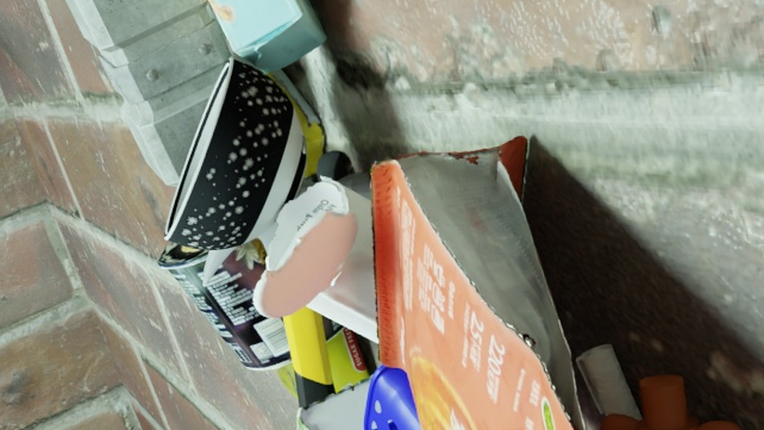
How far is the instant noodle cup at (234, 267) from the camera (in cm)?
85.4
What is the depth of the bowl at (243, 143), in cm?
68.7
